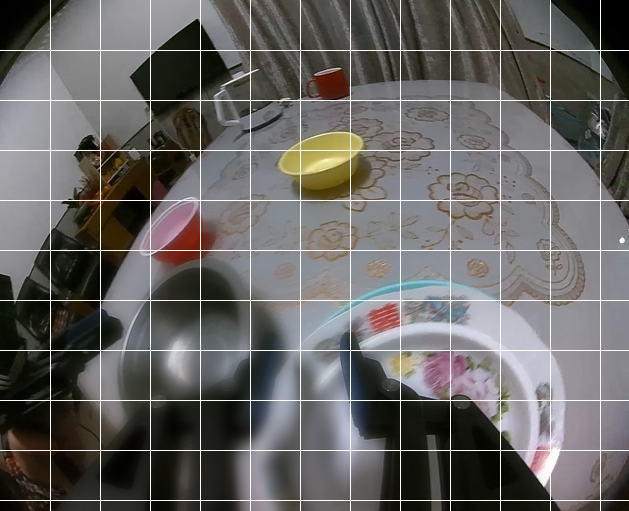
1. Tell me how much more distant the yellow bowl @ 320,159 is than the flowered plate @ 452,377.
21.4 cm, approximately.
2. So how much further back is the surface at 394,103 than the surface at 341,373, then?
The surface at 394,103 is 28.8 cm farther back.
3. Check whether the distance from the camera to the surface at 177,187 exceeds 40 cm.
Yep
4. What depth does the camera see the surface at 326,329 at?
I'd estimate 15.3 cm.
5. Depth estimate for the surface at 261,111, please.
The camera is 54.1 cm from the surface at 261,111.
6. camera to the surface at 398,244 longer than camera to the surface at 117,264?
Nope
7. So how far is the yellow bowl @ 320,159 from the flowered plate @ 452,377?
Around 33.2 cm, point to point.
